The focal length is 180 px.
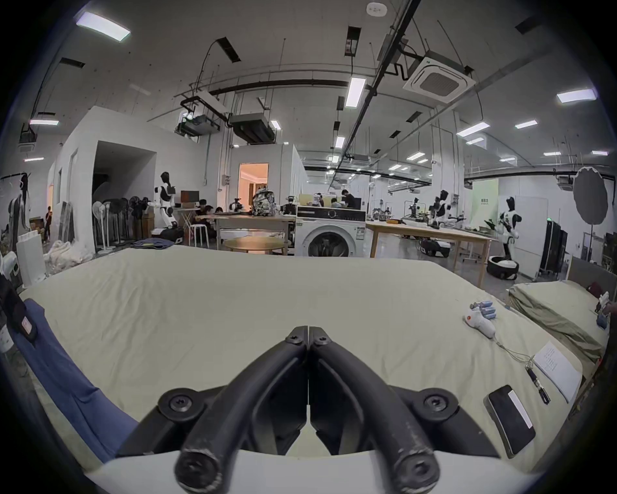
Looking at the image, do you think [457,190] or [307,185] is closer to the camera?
[457,190]

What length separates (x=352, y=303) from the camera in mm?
539

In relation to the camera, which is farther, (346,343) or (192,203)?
(192,203)

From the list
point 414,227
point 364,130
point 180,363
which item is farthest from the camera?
point 364,130

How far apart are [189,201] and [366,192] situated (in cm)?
705.5

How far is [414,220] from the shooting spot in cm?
180.0

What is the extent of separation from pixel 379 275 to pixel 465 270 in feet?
10.72

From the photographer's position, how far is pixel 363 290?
2.059 ft

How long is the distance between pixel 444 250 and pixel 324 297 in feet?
13.58

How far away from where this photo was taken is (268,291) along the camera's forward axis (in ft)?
1.93

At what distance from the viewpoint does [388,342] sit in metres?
0.36

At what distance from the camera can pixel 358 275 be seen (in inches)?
30.87

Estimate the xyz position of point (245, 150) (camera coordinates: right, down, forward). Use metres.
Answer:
(-2.320, -3.532, 5.918)

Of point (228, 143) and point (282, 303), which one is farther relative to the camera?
point (228, 143)

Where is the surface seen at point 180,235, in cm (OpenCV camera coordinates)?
(-268.2, -24.6, 326.5)

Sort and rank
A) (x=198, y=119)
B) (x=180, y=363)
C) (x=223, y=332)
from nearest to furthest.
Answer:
(x=180, y=363) < (x=223, y=332) < (x=198, y=119)

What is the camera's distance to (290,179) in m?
6.13

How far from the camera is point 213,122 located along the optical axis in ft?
14.68

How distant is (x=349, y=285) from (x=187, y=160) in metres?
6.35

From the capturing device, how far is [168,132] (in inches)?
140.34

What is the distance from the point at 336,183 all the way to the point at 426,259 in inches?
225.34

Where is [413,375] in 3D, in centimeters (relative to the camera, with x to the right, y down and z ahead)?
(20.0, 24.3, 25.5)

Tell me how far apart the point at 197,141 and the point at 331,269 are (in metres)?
6.97
